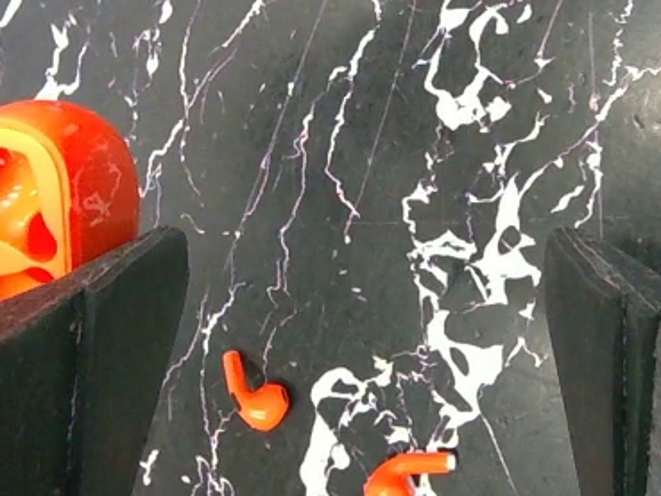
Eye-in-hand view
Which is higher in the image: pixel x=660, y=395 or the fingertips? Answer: the fingertips
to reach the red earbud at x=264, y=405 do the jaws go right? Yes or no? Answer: no
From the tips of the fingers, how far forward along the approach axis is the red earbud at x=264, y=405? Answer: 1.0 centimeters
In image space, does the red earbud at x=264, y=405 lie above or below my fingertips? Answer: below
